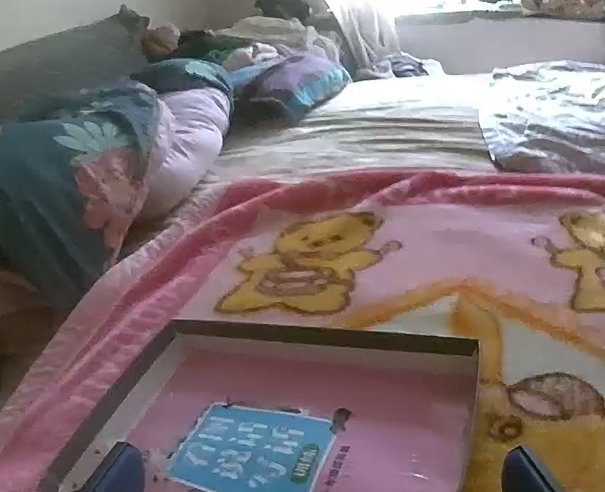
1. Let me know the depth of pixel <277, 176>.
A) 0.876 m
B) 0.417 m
A)
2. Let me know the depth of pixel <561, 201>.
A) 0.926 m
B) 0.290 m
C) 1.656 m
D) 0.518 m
D)
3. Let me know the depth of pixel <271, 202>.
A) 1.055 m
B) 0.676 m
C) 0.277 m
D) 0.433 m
B)
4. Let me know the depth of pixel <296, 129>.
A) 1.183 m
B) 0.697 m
A)
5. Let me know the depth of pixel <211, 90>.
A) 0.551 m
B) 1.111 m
B)
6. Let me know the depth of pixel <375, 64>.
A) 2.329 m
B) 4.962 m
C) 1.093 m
A)
